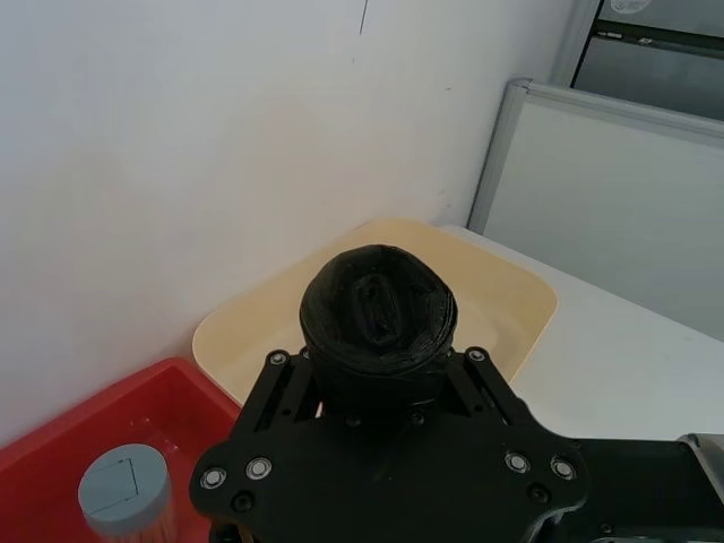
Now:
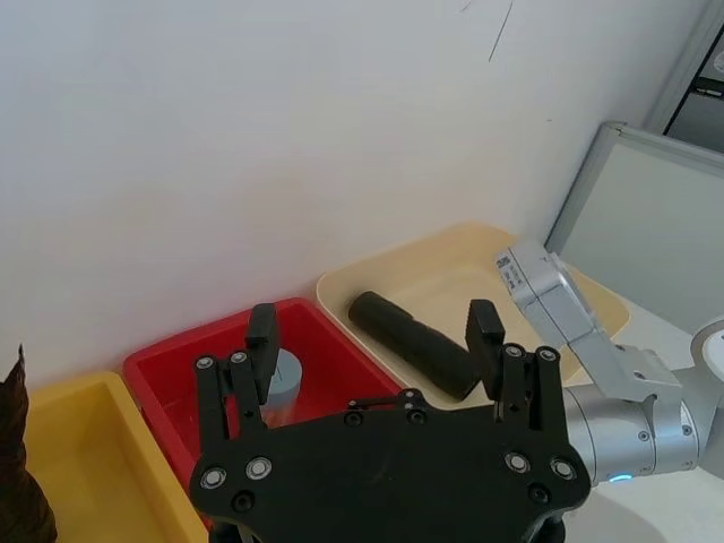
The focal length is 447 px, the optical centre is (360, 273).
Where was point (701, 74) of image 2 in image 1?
[600, 16]
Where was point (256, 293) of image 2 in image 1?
[111, 367]
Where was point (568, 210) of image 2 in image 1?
[487, 179]
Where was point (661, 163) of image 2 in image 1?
[573, 118]
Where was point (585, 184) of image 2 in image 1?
[500, 150]
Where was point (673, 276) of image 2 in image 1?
[600, 234]
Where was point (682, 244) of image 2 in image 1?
[604, 201]
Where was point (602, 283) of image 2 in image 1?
[532, 250]
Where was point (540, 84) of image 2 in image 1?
[430, 50]
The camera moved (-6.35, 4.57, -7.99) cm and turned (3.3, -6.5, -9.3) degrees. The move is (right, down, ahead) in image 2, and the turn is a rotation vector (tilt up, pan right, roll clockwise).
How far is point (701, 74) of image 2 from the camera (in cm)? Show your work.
Same point in image 1: (600, 16)
Lens distortion: small
With the camera's turn undone = (600, 16) rotated by (-3.3, 6.5, 9.3) degrees = (701, 79)
Disparity in y = 79 - 74 = 5 px, too small to triangulate
Depth ≈ 98.4 cm
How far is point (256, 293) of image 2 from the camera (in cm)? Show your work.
Same point in image 1: (111, 367)
Lens distortion: small
With the camera's turn undone = (111, 367) rotated by (-3.3, 6.5, 9.3) degrees = (158, 352)
Disparity in x = 158 - 256 = -98 px
Pixels from centre = 158 - 360 = -202 px
Depth = (focal length * move right - pixels from centre * move ahead) / disparity = (447 * (-6.35) - (-202) * (-7.99)) / (-98) = (-2838.45 - 1613.98) / (-98) = -4452.43 / (-98) = 45.4 cm
